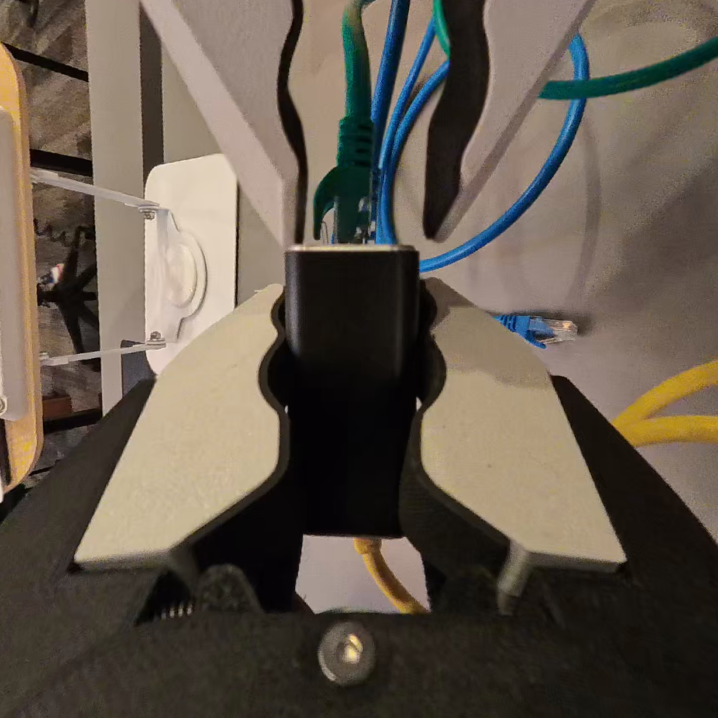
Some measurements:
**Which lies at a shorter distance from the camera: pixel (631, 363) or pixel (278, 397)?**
pixel (278, 397)

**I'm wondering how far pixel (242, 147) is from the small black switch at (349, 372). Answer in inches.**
1.9 inches

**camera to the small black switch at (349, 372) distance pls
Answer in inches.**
3.9 inches

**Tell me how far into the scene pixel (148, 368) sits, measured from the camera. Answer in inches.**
21.7 inches

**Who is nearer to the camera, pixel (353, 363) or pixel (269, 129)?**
pixel (269, 129)

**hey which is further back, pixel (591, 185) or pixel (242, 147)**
pixel (591, 185)

